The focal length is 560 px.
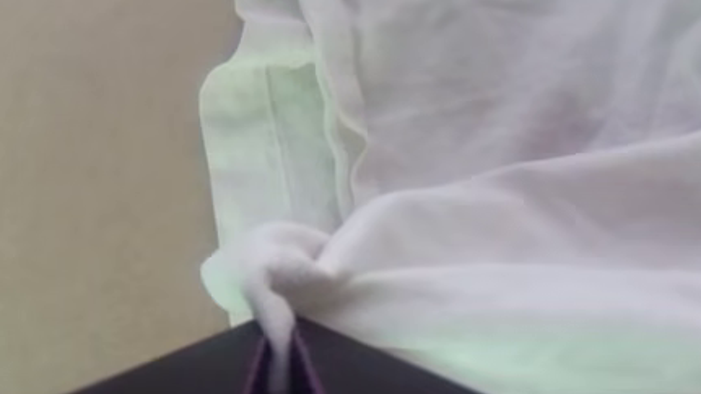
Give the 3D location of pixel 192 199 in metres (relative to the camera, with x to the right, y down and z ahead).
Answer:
(-0.060, 0.001, 0.207)

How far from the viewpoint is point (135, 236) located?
20.2 cm

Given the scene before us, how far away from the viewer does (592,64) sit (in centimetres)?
21.5

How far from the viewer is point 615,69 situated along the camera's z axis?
21.3 cm

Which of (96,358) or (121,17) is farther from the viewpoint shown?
(121,17)

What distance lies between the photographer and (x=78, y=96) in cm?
21.7

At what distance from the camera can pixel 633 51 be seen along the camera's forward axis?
215 millimetres

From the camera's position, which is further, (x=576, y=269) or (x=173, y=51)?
(x=173, y=51)

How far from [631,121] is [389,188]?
10.4 cm

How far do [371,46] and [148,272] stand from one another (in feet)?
0.400

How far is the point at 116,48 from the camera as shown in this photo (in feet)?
0.733

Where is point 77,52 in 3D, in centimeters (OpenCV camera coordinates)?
(-12.0, -6.5, 22.2)

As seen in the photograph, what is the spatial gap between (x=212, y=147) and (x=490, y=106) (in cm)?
10.9

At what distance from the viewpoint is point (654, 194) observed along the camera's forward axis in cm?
20.4

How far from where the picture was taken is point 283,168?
20.5 cm

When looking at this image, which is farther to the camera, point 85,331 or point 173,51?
point 173,51

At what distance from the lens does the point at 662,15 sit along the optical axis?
0.222m

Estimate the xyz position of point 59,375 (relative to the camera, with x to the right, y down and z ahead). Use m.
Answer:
(-0.109, 0.069, 0.185)

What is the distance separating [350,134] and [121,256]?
9.8 cm

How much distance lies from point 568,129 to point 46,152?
0.694ft

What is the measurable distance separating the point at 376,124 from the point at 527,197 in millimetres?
62
